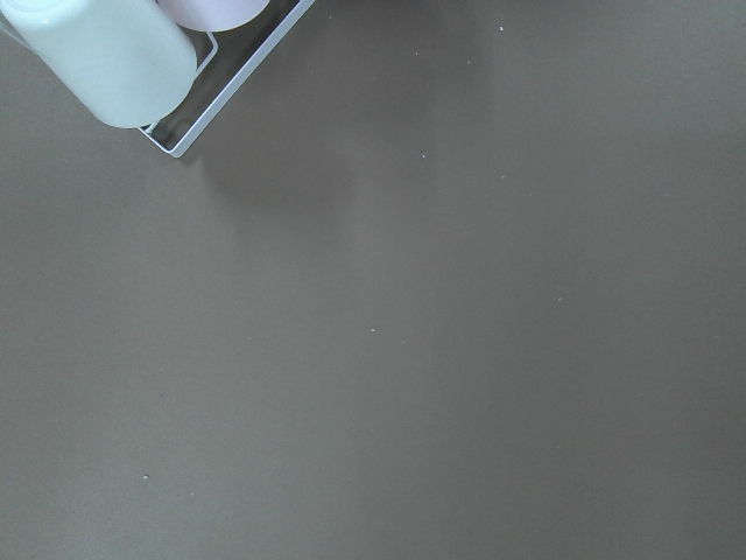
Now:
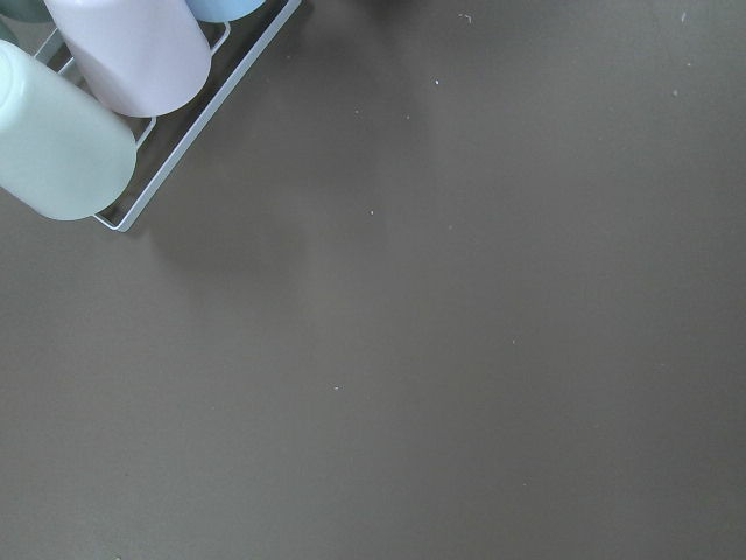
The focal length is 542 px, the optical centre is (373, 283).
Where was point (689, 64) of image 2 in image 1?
out of view
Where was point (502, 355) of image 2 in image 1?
[546, 312]
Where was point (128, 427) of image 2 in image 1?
[165, 350]
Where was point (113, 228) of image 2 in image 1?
[167, 151]
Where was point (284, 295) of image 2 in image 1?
[328, 232]
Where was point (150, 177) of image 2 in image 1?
[207, 105]
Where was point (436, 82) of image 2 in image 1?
[500, 28]
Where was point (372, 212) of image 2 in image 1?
[423, 156]
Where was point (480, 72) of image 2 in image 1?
[548, 20]
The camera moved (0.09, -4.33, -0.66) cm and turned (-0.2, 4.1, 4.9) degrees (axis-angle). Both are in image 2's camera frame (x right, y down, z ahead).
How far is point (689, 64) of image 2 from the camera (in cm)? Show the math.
In image 1: out of view, so can't triangulate
Depth by eye ≈ 40.9 cm
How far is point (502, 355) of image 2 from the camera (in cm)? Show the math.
In image 1: (546, 312)
Lens distortion: small
Corrected for the turn = (546, 312) rotated by (0.2, -4.1, -4.9) degrees = (506, 297)
Shift in y = 297 - 355 = -58 px
Pixels from centre = 297 - 283 = 14 px
Depth = (focal length * move down - pixels from centre * move ahead) / shift = (542 * (-4.33) - 14 * (-0.66)) / (-58) = (-2346.86 - (-9.24)) / (-58) = -2337.62 / (-58) = 40.3 cm
